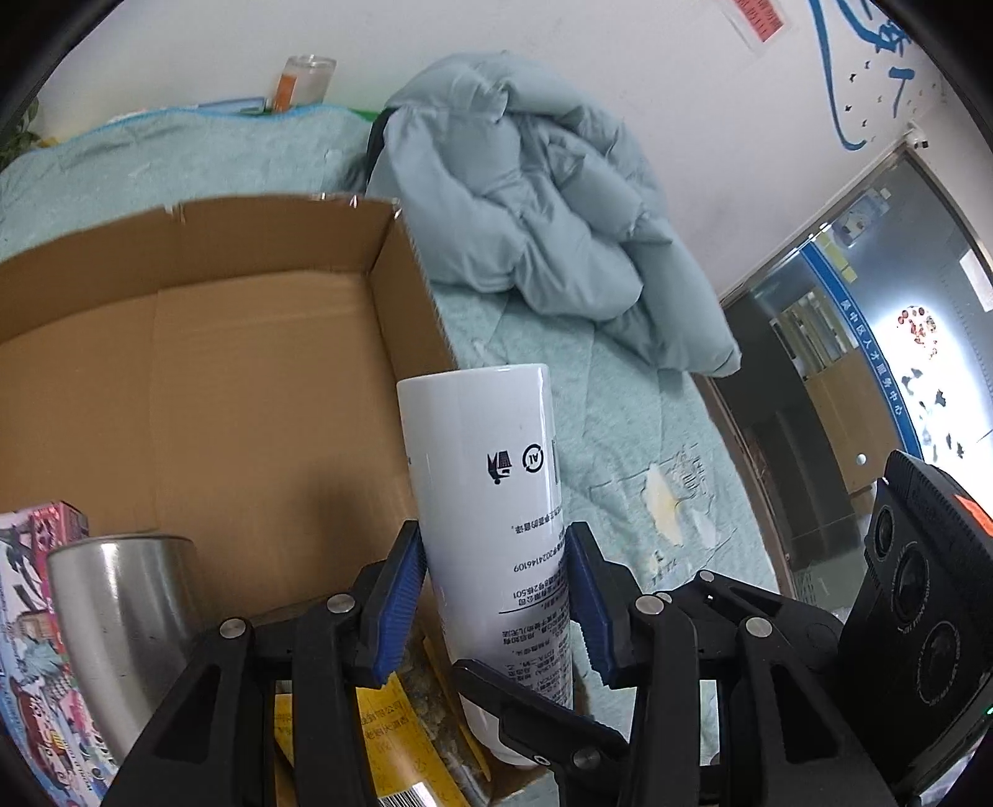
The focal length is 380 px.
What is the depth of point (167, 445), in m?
0.18
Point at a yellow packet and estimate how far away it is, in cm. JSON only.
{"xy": [395, 724], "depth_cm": 12.0}
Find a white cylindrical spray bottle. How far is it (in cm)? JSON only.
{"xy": [477, 429], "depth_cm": 9.4}
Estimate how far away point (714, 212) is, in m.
1.28
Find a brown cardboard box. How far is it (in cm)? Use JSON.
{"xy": [202, 365], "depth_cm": 21.0}
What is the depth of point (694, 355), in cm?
44.4
